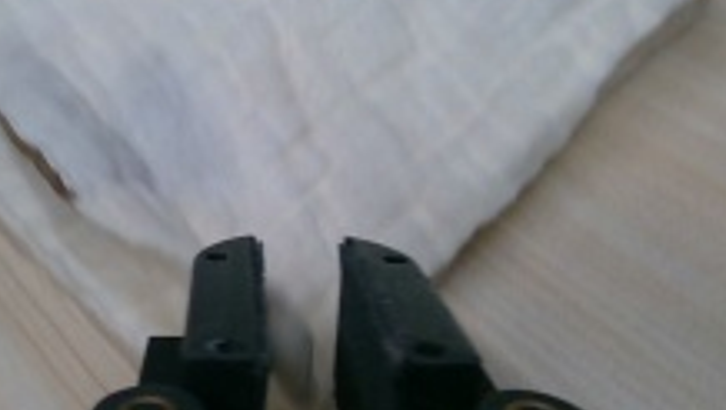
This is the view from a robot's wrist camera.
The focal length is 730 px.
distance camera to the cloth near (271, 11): 16 centimetres.
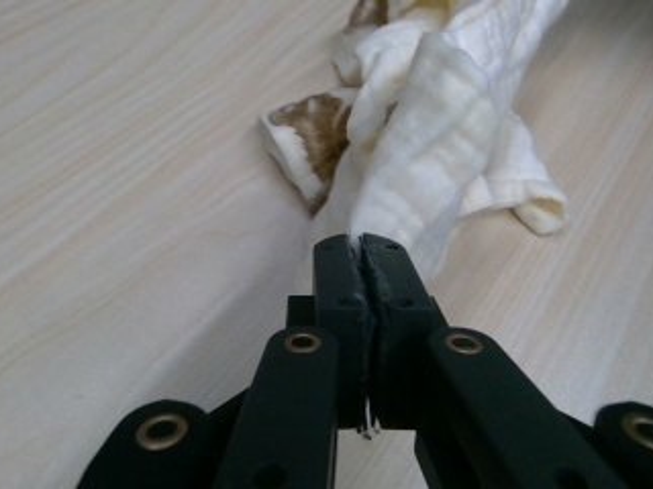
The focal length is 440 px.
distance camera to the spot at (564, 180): 20 centimetres.
